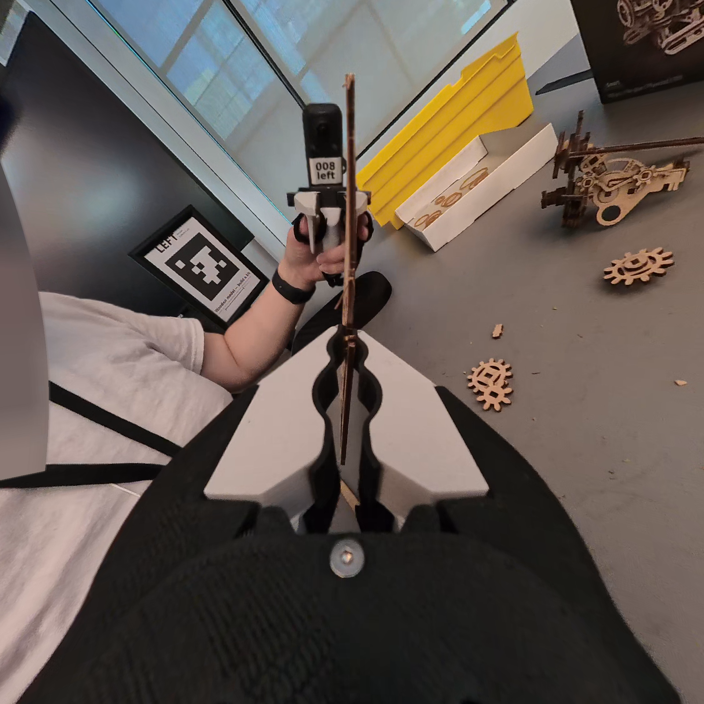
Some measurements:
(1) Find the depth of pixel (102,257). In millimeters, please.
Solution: About 1303 mm from the camera.
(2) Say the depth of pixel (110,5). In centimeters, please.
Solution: It's about 205.2 cm away.
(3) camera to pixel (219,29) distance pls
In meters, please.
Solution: It's roughly 2.142 m from the lens.
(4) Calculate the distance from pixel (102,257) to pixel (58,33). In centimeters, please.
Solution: That's roughly 204.6 cm.
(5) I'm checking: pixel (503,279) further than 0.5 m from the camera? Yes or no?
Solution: No.
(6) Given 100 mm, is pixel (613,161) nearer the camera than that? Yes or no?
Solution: No.
